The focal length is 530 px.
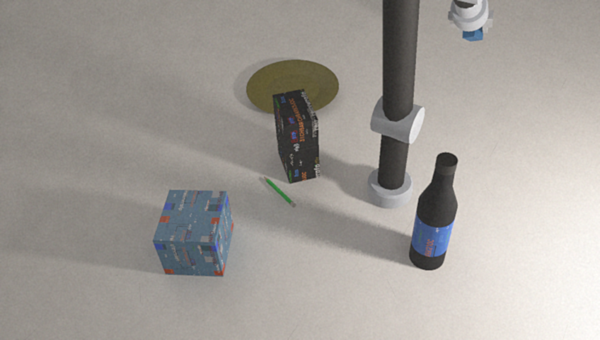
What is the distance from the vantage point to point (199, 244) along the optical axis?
84.2 centimetres

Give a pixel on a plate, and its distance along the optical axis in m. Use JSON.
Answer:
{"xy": [290, 79], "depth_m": 1.286}

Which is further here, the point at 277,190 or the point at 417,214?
the point at 277,190

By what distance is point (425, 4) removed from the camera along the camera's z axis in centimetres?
151.8

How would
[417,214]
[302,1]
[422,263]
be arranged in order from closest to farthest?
[417,214] < [422,263] < [302,1]

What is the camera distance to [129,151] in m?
1.14

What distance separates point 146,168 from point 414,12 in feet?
2.12

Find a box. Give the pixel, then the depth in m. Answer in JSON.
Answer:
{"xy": [194, 233], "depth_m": 0.851}

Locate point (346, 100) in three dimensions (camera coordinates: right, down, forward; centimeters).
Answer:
(10.6, -16.0, 122.7)

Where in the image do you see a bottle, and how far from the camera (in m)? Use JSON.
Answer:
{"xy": [435, 216], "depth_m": 0.798}

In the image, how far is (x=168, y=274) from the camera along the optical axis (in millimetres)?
911

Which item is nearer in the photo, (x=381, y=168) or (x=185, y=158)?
(x=381, y=168)

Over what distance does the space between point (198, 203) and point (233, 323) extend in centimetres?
20.4

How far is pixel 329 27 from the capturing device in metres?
1.45

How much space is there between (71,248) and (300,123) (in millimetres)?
469

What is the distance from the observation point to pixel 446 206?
79.0cm

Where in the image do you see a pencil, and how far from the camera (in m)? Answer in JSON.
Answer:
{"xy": [280, 193], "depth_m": 1.023}

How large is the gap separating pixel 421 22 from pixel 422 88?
30.0 centimetres

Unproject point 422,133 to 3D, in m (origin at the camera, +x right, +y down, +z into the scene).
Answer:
(0.261, -0.077, 1.136)

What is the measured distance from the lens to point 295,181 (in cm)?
104.8

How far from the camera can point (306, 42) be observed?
4.616 feet
